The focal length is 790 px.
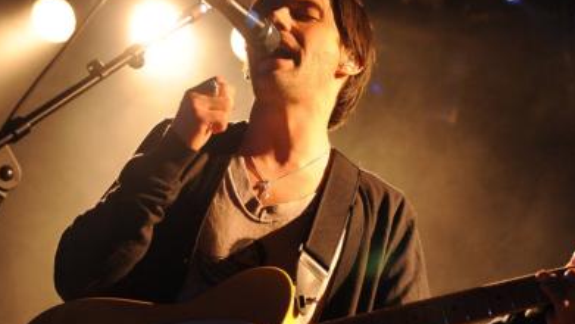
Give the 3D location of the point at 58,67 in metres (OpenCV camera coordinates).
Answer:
(-1.42, -0.59, 5.01)

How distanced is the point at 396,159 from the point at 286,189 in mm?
2075

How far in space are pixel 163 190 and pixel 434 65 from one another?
9.73 feet

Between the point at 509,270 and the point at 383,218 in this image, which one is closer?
the point at 383,218

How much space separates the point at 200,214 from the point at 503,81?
2885 mm

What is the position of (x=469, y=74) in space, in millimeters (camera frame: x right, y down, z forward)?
(1166, -560, 5022)

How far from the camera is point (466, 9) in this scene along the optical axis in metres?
5.00

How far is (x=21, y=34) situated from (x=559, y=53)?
3.29 metres

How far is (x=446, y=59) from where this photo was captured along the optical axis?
5069 millimetres

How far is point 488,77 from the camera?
5.00 meters

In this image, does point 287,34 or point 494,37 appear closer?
point 287,34

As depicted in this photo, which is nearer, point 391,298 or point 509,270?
point 391,298

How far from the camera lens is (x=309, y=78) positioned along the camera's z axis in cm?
304

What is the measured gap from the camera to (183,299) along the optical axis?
2.60 meters

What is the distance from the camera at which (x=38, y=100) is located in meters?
4.90

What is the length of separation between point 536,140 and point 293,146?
230cm

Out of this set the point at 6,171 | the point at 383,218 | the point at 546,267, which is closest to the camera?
the point at 6,171

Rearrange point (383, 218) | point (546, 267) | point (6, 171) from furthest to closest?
point (546, 267), point (383, 218), point (6, 171)

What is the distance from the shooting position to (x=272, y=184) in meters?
2.93

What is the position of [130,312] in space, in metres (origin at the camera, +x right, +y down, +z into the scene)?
(-0.46, 0.44, 2.34)

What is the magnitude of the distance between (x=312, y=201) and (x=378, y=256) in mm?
323

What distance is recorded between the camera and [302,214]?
9.26ft

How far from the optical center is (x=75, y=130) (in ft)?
16.0
